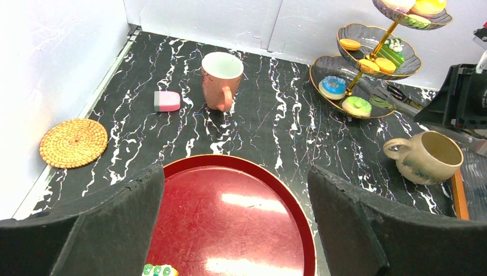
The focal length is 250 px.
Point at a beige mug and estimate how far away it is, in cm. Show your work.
Pixel: (428, 155)
Opposite edges: (419, 134), (430, 184)
Size in pixels = √((430 − 419)² + (184 − 134)²) = 51 px
True size ≈ 9.9 cm
Distance = focal length × true size / size in pixels = 250 × 9.9 / 51 = 48.5 cm
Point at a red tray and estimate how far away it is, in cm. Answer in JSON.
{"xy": [232, 230], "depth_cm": 39.6}
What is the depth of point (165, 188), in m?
0.417
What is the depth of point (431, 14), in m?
0.469
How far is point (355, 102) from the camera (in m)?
0.578
